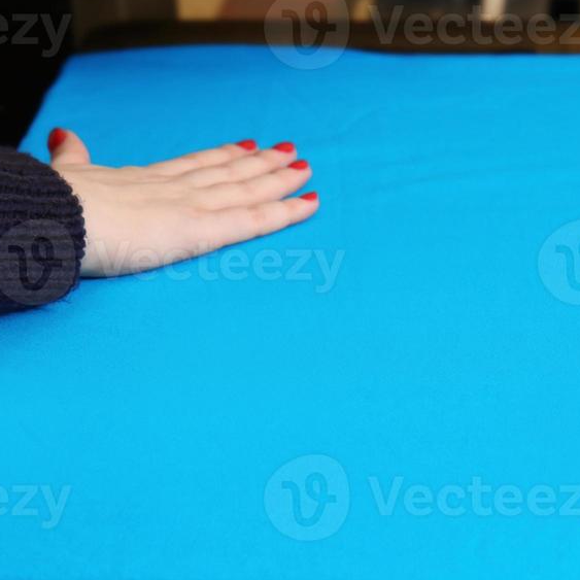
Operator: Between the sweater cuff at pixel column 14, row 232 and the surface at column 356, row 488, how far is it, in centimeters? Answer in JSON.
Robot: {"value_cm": 26}
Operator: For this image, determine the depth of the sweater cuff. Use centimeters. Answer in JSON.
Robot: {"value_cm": 144}
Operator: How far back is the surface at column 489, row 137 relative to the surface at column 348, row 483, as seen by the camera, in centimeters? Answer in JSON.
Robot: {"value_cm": 33}
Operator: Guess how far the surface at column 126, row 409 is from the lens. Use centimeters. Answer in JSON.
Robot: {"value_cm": 138}
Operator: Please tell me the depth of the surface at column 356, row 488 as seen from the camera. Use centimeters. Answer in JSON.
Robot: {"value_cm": 132}
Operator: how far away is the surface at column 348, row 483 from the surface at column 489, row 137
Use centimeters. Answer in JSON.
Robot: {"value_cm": 39}
